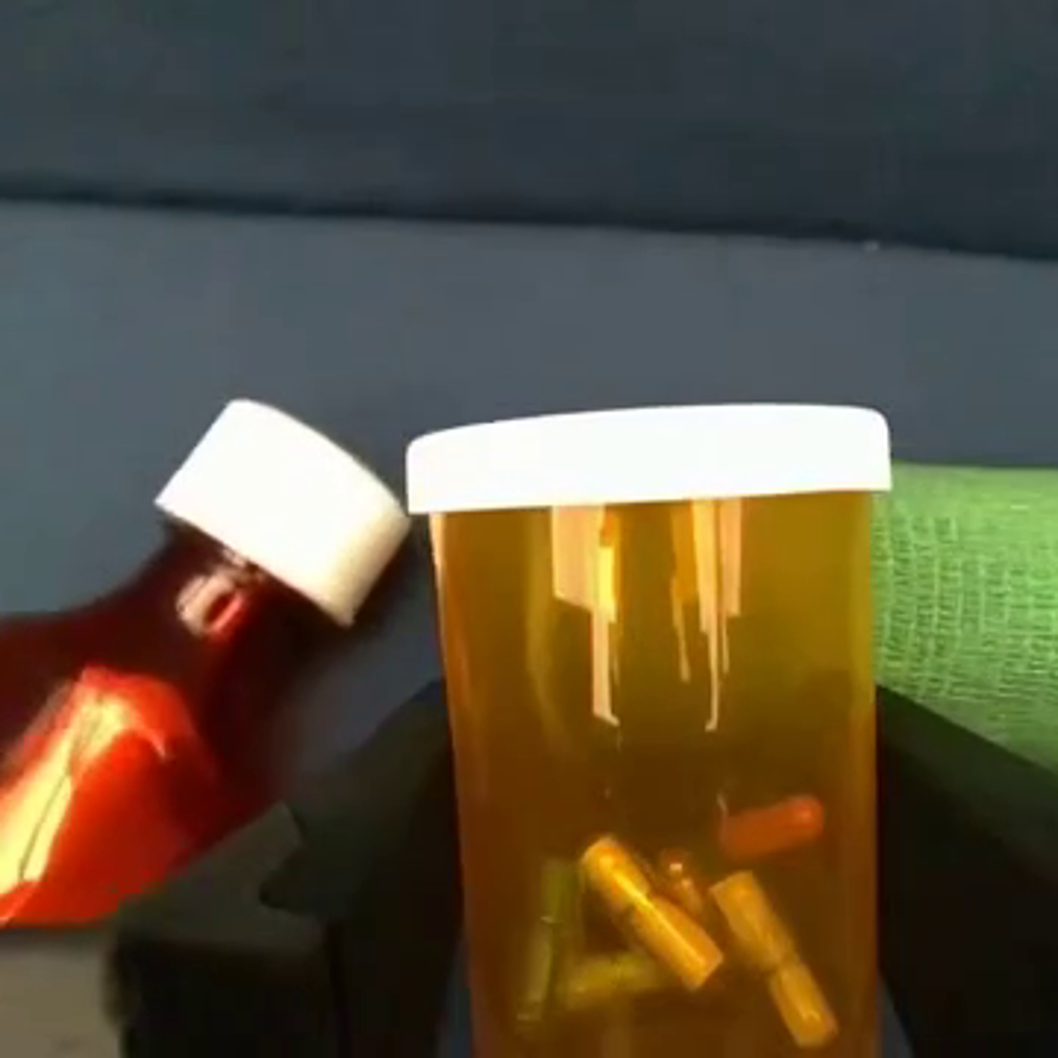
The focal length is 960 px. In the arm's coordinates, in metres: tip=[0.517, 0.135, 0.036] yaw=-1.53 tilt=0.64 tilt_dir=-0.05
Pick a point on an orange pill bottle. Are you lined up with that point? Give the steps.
Orange pill bottle: pixel (653, 739)
Where the gripper would land, going straight down: (636, 705)
Offset right in the image: about -0.003 m
Offset up in the image: about -0.007 m
Image right, in the arm's axes = (cos(yaw), sin(yaw)) = (cos(-1.53), sin(-1.53)) = (0.041, -0.999)
Image up, in the arm's axes = (-sin(yaw), cos(yaw)) = (0.999, 0.041)
Move = offset right * image right + offset up * image up = -0.003 * (0.041, -0.999) + (-0.007) * (0.999, 0.041) = (-0.007, 0.003) m
Target = tip + move = (0.517, 0.135) + (-0.007, 0.003) = (0.510, 0.138) m
Distance to move = sqrt((-0.007)^2 + 0.003^2) = 0.008 m
Lined up (within 0.02 m)? 0.008 < 0.02, so yes
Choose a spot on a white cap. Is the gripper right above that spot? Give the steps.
White cap: pixel (645, 456)
Where the gripper would land, going straight down: (636, 705)
Offset right in the image: about -0.004 m
Offset up in the image: about 0.015 m
Image right, in the arm's axes = (cos(yaw), sin(yaw)) = (cos(-1.53), sin(-1.53)) = (0.041, -0.999)
Image up, in the arm's axes = (-sin(yaw), cos(yaw)) = (0.999, 0.041)
Move = offset right * image right + offset up * image up = -0.004 * (0.041, -0.999) + 0.015 * (0.999, 0.041) = (0.015, 0.005) m
Target = tip + move = (0.517, 0.135) + (0.015, 0.005) = (0.532, 0.140) m
Distance to move = sqrt(0.015^2 + 0.005^2) = 0.016 m
Lined up (within 0.02 m)? 0.016 < 0.02, so yes
